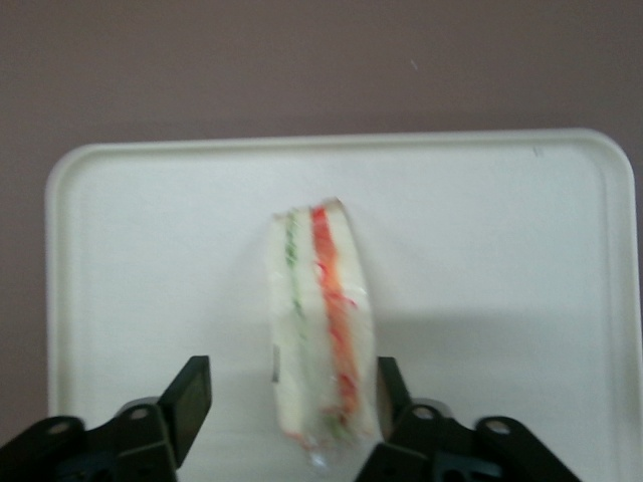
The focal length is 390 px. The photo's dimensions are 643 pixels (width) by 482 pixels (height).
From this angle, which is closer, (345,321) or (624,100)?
(345,321)

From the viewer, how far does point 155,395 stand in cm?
25.1

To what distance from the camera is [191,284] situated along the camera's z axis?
0.836 ft

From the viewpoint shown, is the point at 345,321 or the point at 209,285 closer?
the point at 345,321

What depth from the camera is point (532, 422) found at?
24.7 cm

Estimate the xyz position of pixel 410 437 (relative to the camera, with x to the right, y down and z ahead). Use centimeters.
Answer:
(2.2, 4.9, 10.0)

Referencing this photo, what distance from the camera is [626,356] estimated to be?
248 mm

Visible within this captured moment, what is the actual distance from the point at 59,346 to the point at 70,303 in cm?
2.9

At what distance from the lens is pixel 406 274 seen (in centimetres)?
25.4

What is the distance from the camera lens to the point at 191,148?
0.848ft

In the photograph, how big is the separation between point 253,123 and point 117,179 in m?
0.098

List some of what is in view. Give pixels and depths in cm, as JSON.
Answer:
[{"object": "tray", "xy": [483, 250], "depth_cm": 25.5}]

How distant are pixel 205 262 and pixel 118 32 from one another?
0.169 metres

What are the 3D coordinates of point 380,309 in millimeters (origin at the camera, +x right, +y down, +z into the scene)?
(36, 41, 252)

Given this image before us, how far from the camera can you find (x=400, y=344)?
251 mm

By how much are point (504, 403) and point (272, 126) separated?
236mm

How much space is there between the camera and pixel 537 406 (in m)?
0.248
